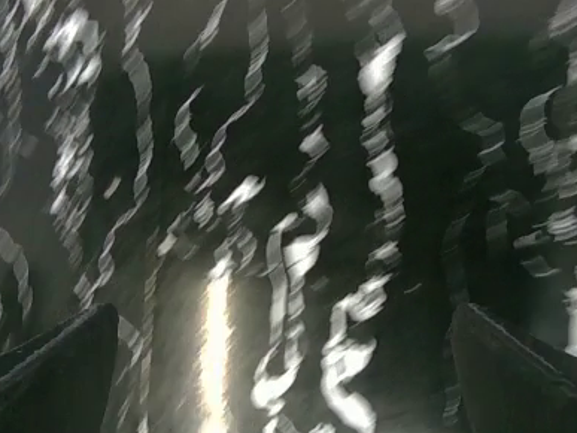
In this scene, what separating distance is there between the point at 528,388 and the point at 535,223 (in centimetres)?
21.0

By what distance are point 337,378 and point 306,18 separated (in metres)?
0.198

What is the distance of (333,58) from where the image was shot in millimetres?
324

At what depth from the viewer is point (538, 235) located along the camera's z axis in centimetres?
29.2

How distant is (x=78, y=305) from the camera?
1.146ft

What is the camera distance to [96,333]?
0.431 ft

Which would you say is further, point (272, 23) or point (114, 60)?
point (114, 60)

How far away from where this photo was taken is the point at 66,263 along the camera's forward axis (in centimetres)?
35.3

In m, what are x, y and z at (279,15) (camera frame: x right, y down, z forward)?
(-0.005, -0.112, 0.333)

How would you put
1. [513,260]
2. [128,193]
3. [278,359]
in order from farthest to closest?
[128,193] → [278,359] → [513,260]

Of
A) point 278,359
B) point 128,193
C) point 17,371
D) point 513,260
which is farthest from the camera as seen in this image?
point 128,193

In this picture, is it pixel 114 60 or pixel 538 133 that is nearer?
pixel 538 133

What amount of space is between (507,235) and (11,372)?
25.4 cm

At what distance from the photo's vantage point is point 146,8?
35.3 cm

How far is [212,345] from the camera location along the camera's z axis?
328 mm

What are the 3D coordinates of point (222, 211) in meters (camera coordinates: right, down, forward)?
(-0.037, -0.003, 0.332)

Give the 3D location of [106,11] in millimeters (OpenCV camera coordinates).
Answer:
(-110, -124, 359)

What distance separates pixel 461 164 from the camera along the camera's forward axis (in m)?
0.304

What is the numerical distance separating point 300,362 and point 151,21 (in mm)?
217

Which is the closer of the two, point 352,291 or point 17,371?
point 17,371

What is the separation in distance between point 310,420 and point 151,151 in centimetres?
17.8

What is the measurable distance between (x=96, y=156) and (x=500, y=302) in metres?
0.245

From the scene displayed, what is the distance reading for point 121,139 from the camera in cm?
35.1
